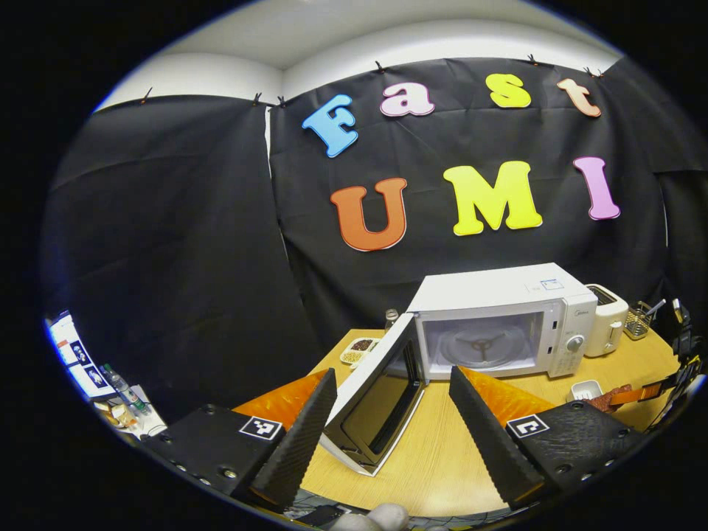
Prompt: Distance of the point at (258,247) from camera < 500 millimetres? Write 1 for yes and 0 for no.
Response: 0

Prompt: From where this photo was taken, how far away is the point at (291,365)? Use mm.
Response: Its depth is about 920 millimetres.

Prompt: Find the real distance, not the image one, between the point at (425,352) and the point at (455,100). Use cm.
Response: Close to 100.6 centimetres.

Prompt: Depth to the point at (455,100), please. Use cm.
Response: Approximately 64.9 centimetres.

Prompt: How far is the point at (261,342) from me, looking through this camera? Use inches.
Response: 34.1 inches or so.

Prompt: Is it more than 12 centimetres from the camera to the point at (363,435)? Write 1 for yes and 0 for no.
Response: 1

